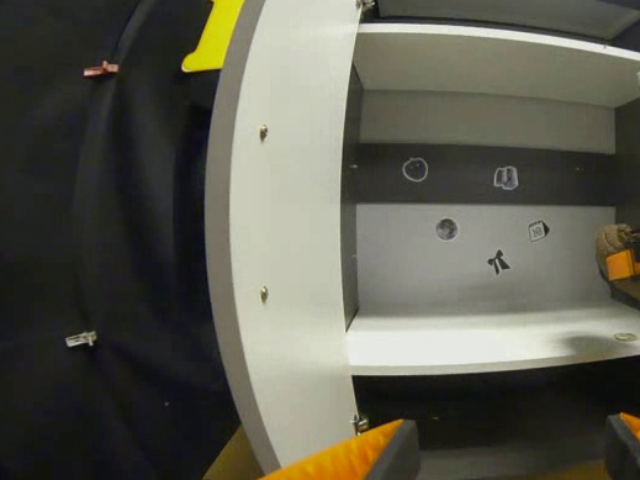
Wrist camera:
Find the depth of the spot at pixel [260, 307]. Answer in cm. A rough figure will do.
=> Looks like 23 cm.
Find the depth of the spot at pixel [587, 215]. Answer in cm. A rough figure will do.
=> Looks like 61 cm.
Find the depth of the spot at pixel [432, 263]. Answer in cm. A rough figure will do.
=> Looks like 69 cm.
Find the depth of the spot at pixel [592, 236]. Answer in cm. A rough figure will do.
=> Looks like 61 cm.
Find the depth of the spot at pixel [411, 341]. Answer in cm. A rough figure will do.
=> Looks like 51 cm.
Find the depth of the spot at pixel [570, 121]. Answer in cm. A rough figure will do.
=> Looks like 60 cm.
